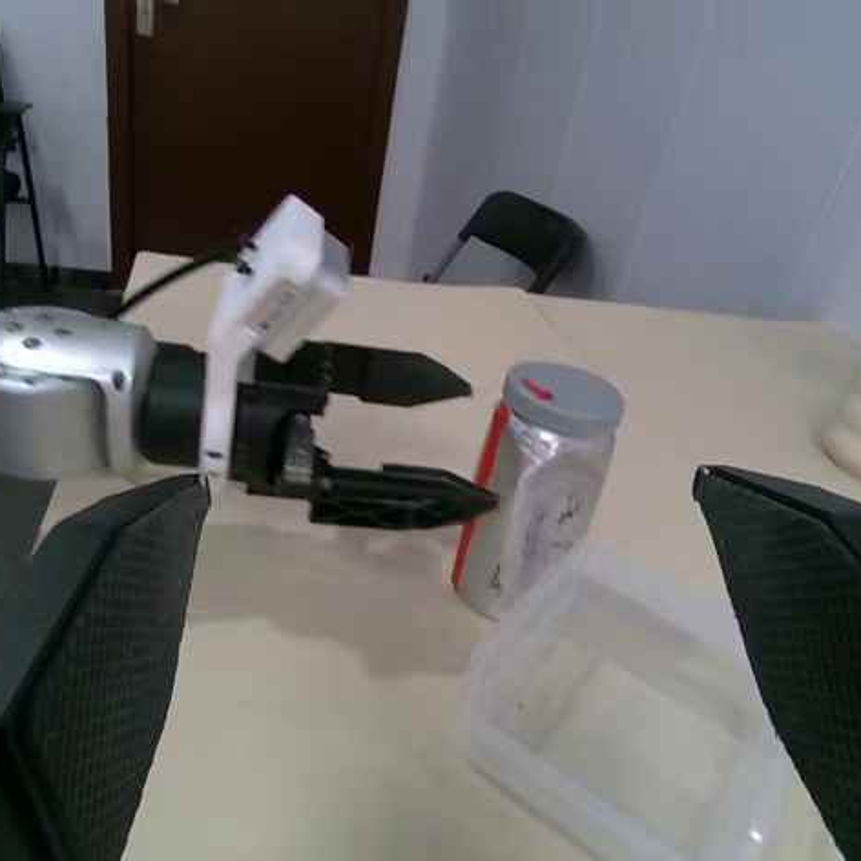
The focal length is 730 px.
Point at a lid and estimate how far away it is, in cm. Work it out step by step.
Pixel: (568, 400)
Opposite edges: (505, 379), (621, 418)
Apparent size = sqrt((621 - 505)^2 + (418 - 379)^2) = 122 px
Real size ≈ 5.1 cm
Depth = focal length * real size / apparent size = 730 * 5.1 / 122 = 30.5 cm
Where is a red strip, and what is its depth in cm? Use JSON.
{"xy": [504, 411], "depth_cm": 30.9}
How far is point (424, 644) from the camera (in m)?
0.322
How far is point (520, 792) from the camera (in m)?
0.262
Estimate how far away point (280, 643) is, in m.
0.307
